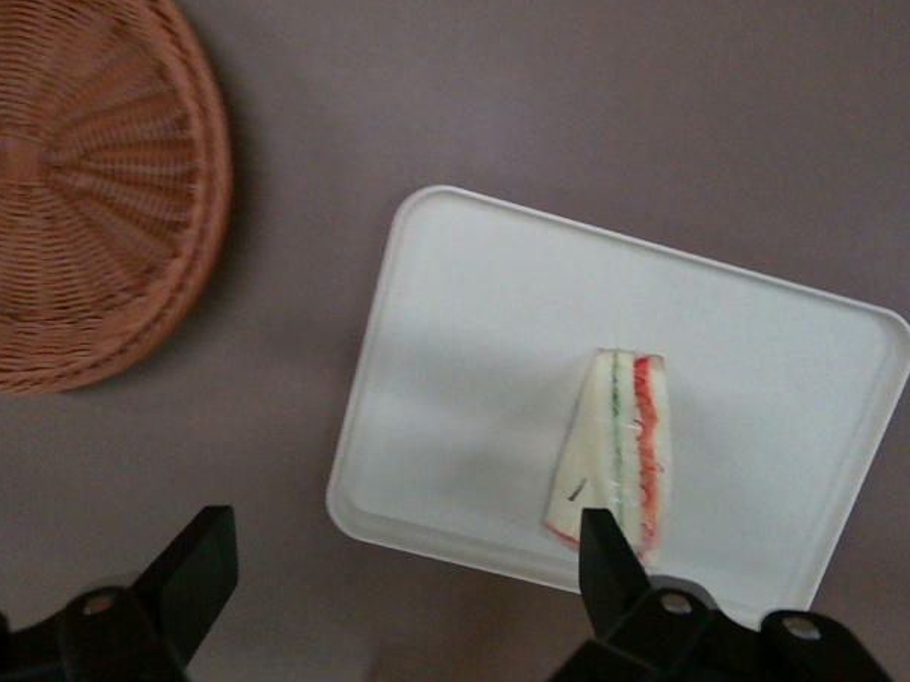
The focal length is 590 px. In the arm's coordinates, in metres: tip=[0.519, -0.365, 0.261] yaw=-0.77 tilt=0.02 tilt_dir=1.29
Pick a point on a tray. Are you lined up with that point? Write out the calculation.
Tray: pixel (467, 336)
Where the gripper would land: (439, 348)
Gap right in the picture ≈ 0.020 m
Gap up in the picture ≈ 0.008 m
Picture right, in the arm's axes = (cos(yaw), sin(yaw)) = (cos(-0.77), sin(-0.77)) = (0.718, -0.696)
Picture up, in the arm's axes = (-sin(yaw), cos(yaw)) = (0.696, 0.718)
Move = gap right × picture right + gap up × picture up = 0.020 × (0.718, -0.696) + 0.008 × (0.696, 0.718) = (0.020, -0.008) m
Goal = tip + move = (0.519, -0.365) + (0.020, -0.008) = (0.539, -0.373) m
Length of the move = √(0.020² + (-0.008)²) = 0.022 m
Lined up (within 0.02 m)? 0.022 ≥ 0.02, so no
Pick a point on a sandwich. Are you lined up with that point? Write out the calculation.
Sandwich: pixel (619, 465)
Where the gripper would land: (439, 348)
Gap right in the picture ≈ 0.114 m
Gap up in the picture ≈ -0.065 m
Picture right, in the arm's axes = (cos(yaw), sin(yaw)) = (cos(-0.77), sin(-0.77)) = (0.718, -0.696)
Picture up, in the arm's axes = (-sin(yaw), cos(yaw)) = (0.696, 0.718)
Move = gap right × picture right + gap up × picture up = 0.114 × (0.718, -0.696) + (-0.065) × (0.696, 0.718) = (0.037, -0.126) m
Goal = tip + move = (0.519, -0.365) + (0.037, -0.126) = (0.556, -0.491) m
Length of the move = √(0.037² + (-0.126)²) = 0.131 m
Lined up (within 0.02 m)? 0.131 ≥ 0.02, so no
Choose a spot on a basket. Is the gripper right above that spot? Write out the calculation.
Basket: pixel (61, 169)
Where the gripper would land: (439, 348)
Gap right in the picture ≈ -0.246 m
Gap up in the picture ≈ 0.125 m
Picture right, in the arm's axes = (cos(yaw), sin(yaw)) = (cos(-0.77), sin(-0.77)) = (0.718, -0.696)
Picture up, in the arm's axes = (-sin(yaw), cos(yaw)) = (0.696, 0.718)
Move = gap right × picture right + gap up × picture up = -0.246 × (0.718, -0.696) + 0.125 × (0.696, 0.718) = (-0.090, 0.261) m
Goal = tip + move = (0.519, -0.365) + (-0.090, 0.261) = (0.429, -0.104) m
Length of the move = √((-0.090)² + 0.261²) = 0.276 m
Lined up (within 0.02 m)? 0.276 ≥ 0.02, so no
